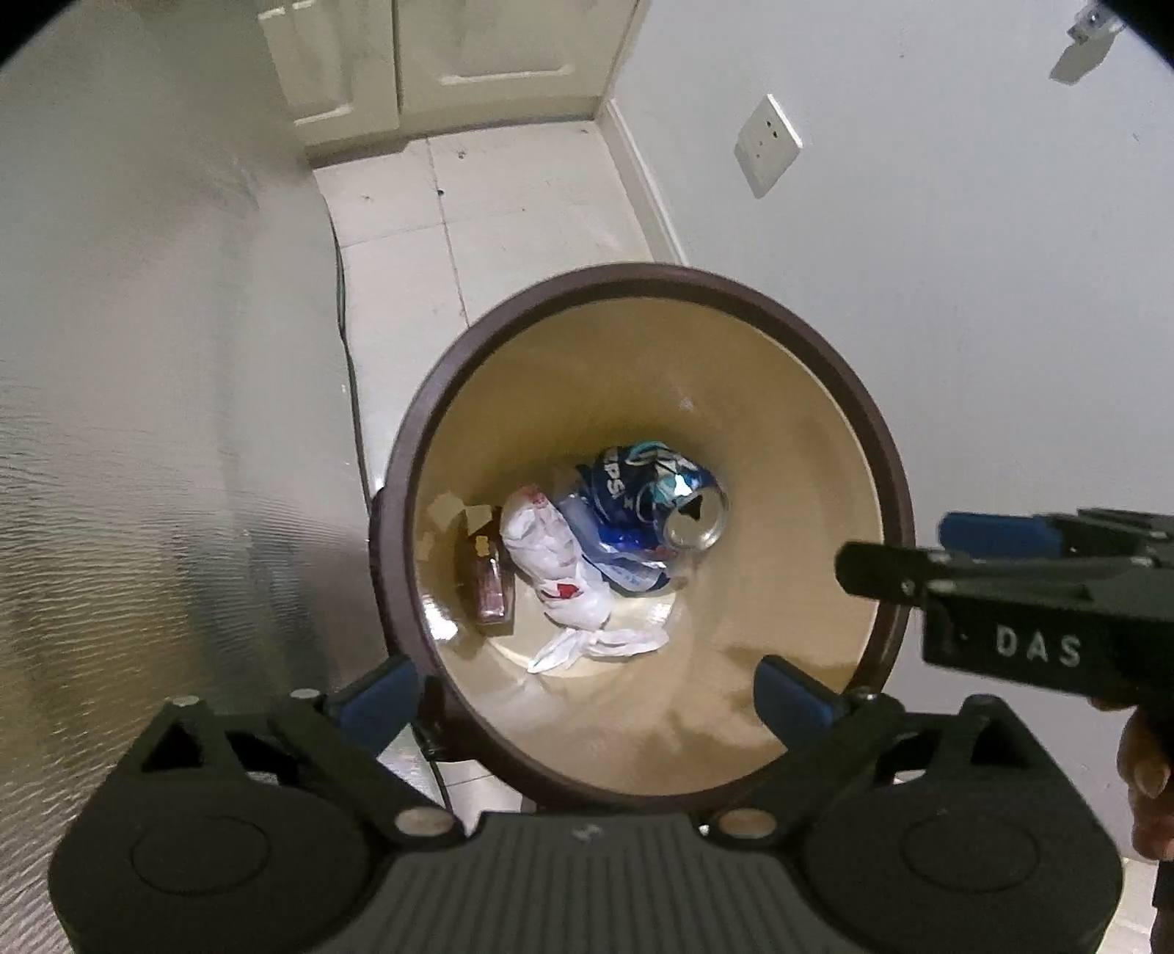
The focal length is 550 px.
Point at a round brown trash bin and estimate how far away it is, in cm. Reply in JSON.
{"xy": [605, 356], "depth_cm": 27.5}
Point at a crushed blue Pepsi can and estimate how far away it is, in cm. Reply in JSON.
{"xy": [658, 498], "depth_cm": 37.9}
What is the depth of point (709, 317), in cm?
24.6
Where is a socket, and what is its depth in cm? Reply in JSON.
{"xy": [768, 144], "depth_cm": 45.7}
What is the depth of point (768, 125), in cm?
44.2
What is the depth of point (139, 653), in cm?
15.7
